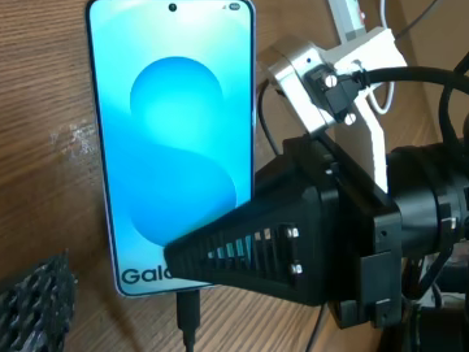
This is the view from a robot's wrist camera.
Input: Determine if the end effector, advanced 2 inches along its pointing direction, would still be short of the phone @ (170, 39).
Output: yes
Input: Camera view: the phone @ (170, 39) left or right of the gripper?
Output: left
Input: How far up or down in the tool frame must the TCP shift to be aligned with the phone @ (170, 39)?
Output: 1.3 inches up
